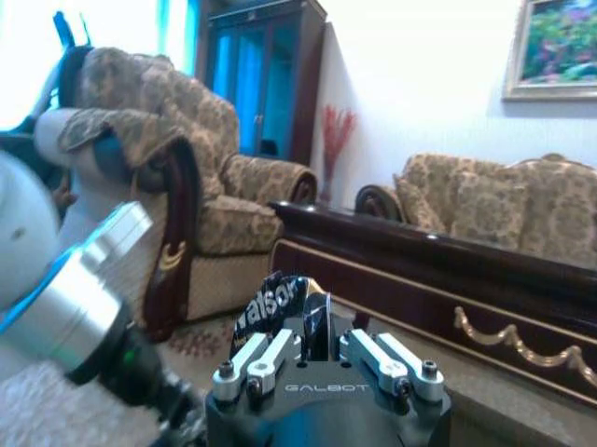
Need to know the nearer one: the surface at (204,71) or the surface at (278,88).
The surface at (278,88)
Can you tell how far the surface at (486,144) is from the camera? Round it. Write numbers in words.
Two hundred forty-five centimetres
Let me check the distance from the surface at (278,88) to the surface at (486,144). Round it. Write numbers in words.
Two hundred three centimetres
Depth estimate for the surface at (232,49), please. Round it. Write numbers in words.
Three hundred fifty-six centimetres
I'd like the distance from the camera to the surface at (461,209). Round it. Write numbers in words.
Two hundred fourteen centimetres
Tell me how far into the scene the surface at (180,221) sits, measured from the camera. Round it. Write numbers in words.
One hundred eighteen centimetres
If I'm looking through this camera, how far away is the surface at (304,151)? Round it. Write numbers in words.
Three hundred twenty-nine centimetres
